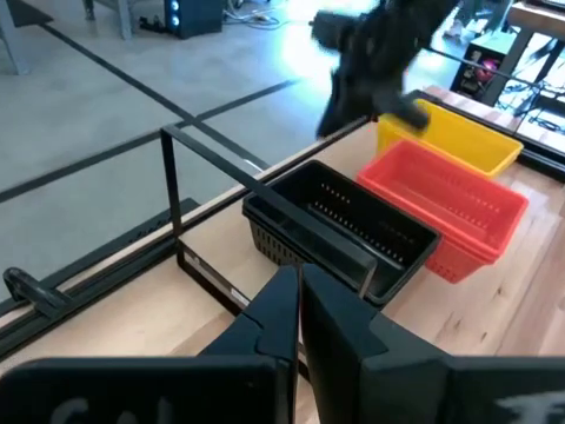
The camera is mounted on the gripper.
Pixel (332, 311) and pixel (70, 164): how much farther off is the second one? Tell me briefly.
About 1.79 meters.
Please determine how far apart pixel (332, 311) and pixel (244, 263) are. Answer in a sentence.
It comes to 0.32 meters.
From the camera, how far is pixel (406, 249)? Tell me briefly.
About 0.39 meters from the camera.
